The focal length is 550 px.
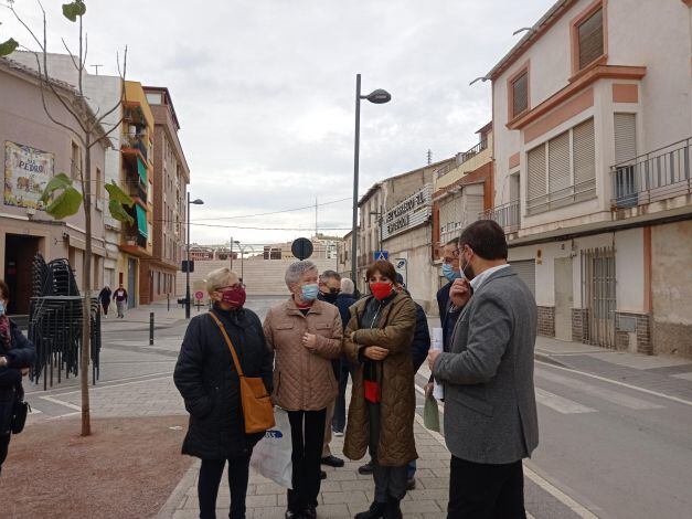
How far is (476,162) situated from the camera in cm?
2704

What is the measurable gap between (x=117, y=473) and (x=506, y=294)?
375cm

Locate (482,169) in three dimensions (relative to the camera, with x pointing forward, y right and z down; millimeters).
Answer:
(25259, 6283, -4127)

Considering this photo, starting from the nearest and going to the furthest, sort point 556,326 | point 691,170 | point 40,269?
point 40,269
point 691,170
point 556,326

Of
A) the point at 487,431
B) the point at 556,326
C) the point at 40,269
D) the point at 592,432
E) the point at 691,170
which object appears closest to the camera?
the point at 487,431

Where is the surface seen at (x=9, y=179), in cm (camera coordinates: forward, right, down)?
(1875, -1145, -272)

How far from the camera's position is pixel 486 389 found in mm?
2501

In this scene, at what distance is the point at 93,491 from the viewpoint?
419 cm

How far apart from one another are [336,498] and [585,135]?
13650mm

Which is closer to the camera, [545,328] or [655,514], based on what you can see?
[655,514]

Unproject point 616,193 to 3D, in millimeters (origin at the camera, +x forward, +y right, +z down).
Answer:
(13766, 6766, -1642)

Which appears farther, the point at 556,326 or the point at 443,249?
the point at 556,326

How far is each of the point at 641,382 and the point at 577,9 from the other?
1143 centimetres

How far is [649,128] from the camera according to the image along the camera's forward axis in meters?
13.6

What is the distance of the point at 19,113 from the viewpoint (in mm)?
19122

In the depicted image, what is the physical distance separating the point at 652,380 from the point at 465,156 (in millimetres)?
21676

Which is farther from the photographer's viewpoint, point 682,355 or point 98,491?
point 682,355

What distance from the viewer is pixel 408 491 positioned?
14.0 ft

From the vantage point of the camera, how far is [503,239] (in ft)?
8.71

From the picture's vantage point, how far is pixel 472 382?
2.47 meters

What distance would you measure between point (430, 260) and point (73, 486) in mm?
28737

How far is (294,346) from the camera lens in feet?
12.3

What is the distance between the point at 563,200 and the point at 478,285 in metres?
14.6
